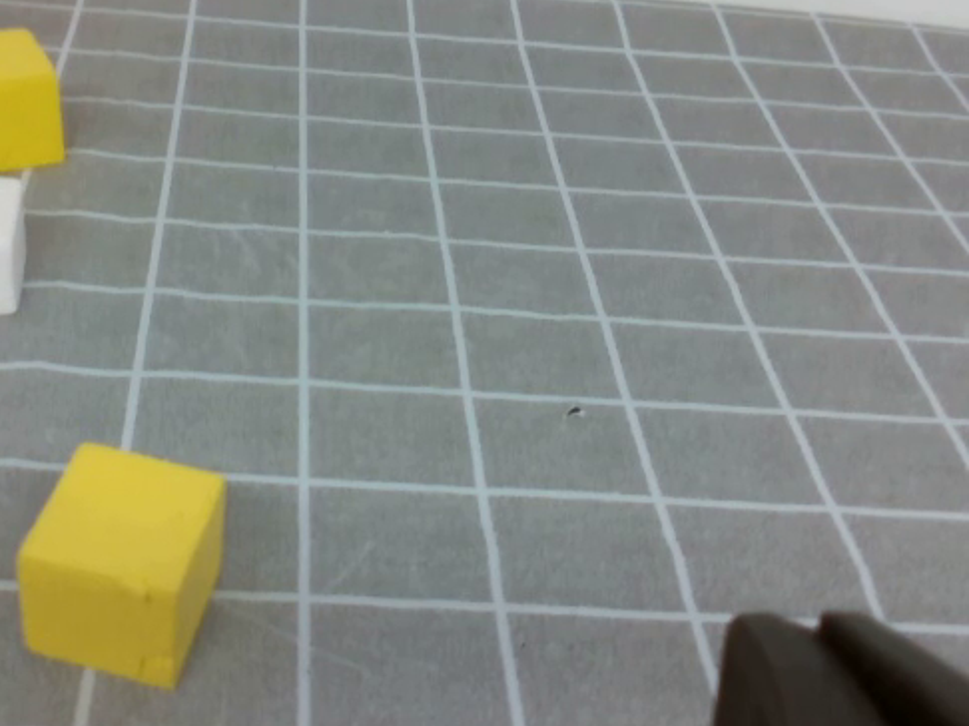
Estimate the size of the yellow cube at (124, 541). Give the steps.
True span ≈ 4.8 cm
Opposite edges: (90, 668), (147, 458)
Apparent span = √((147 − 90)² + (668 − 458)²) = 218 px
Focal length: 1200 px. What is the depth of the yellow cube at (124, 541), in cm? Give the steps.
Distance = focal length × true span / apparent span = 1200 × 4.8 / 218 = 26.4 cm
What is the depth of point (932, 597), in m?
0.313
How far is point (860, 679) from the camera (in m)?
0.100
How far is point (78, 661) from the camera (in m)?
0.269
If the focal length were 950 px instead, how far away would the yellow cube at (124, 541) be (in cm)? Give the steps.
Distance = focal length × true span / apparent span = 950 × 4.8 / 218 = 20.9 cm
